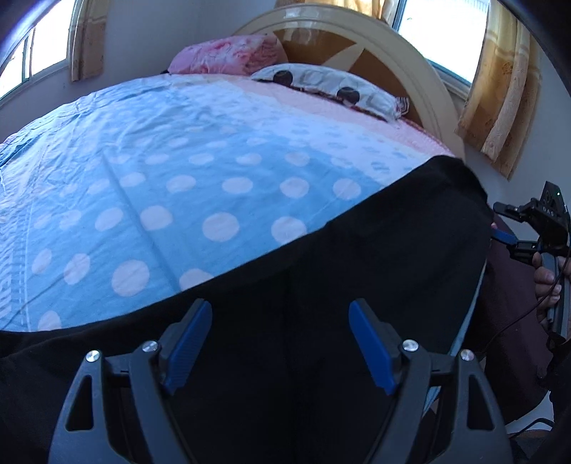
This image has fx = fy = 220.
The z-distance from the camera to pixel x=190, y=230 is seventeen centimetres.
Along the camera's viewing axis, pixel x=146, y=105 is thirty-eight centimetres out.
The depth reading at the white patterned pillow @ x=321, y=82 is sixty-three centimetres.
